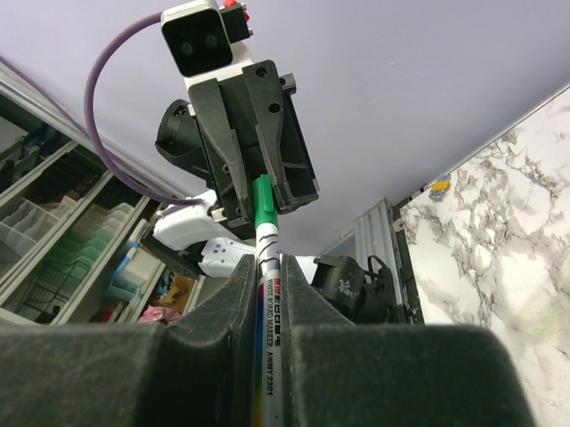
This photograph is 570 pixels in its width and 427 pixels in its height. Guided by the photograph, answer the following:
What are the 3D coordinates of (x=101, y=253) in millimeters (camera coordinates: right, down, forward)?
(-1129, 229, 2114)

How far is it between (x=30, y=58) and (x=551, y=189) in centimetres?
88.6

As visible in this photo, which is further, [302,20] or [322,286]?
[302,20]

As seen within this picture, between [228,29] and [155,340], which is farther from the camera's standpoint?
[228,29]

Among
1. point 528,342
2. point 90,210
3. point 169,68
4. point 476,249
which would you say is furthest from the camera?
point 90,210

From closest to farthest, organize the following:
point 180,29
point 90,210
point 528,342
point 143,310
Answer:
point 180,29 < point 528,342 < point 143,310 < point 90,210

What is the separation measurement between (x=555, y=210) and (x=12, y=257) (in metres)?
2.29

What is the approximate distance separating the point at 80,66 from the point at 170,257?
1.338ft

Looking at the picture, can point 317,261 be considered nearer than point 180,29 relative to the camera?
No

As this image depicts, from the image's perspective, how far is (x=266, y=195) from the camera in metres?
0.17

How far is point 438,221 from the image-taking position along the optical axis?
598 mm

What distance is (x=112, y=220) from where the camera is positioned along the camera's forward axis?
231.7cm

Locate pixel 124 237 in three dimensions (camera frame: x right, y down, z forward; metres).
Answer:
(-1.060, 0.146, 2.261)

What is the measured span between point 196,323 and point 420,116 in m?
0.66

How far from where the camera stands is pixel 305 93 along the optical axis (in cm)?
64.3

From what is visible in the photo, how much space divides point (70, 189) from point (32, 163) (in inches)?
11.20

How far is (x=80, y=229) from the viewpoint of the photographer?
2.17 m

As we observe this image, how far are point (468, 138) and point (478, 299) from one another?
1.115 feet

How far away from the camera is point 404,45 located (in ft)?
1.88

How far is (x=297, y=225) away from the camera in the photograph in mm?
856

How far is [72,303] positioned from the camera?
72.11 inches

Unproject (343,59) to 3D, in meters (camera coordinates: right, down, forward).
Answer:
(0.096, -0.268, 0.596)

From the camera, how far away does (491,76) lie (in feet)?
1.92
